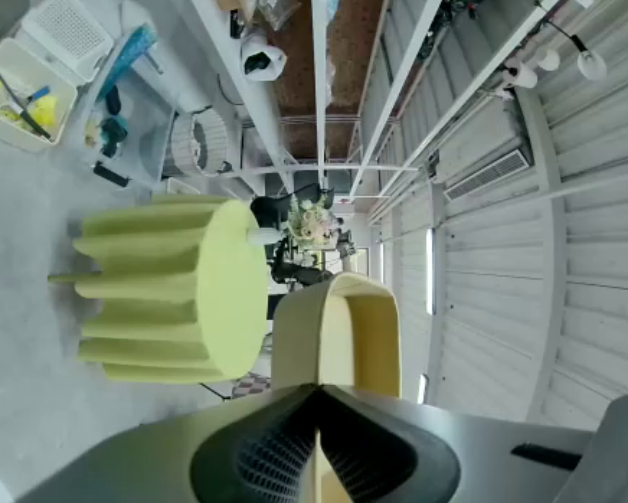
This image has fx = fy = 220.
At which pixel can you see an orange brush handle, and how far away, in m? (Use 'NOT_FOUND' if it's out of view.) NOT_FOUND
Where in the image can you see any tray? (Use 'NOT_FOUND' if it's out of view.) [357, 335]
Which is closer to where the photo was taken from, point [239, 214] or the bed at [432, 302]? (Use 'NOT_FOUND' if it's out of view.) NOT_FOUND
